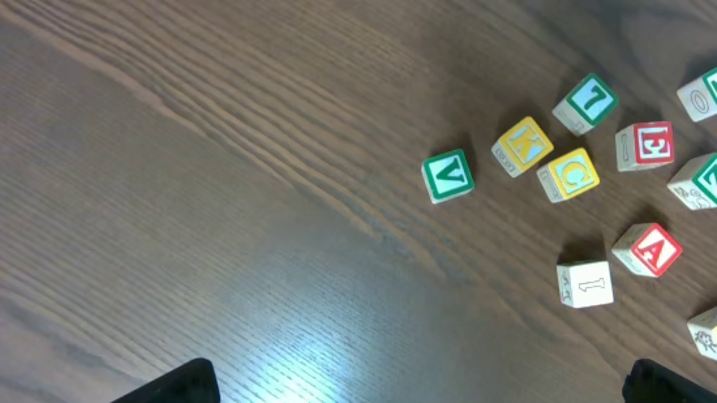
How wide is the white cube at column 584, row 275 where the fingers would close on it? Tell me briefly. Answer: Approximately 0.035 meters.
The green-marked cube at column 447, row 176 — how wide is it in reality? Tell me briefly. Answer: About 0.033 meters.
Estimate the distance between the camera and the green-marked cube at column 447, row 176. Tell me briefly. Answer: 0.302 meters from the camera.
